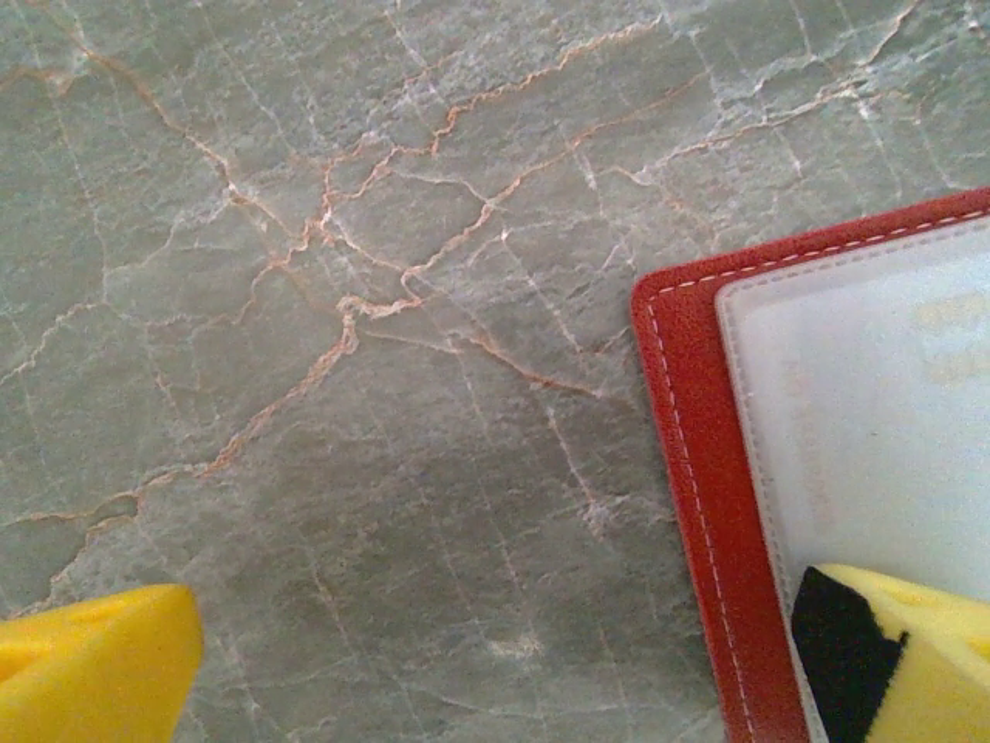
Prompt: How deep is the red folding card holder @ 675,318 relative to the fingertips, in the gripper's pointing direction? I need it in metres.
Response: 0.02 metres

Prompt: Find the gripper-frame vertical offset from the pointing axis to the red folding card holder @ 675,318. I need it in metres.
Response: Up 0.04 metres

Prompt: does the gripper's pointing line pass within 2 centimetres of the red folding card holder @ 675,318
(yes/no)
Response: No

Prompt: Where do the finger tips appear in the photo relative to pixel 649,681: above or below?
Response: Above

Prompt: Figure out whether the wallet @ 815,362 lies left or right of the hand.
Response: Right

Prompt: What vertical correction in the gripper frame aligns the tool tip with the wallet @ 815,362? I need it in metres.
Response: Up 0.03 metres

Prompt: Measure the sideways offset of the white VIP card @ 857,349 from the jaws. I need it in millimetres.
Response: Right 53 millimetres

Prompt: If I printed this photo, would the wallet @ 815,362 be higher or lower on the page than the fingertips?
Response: Higher

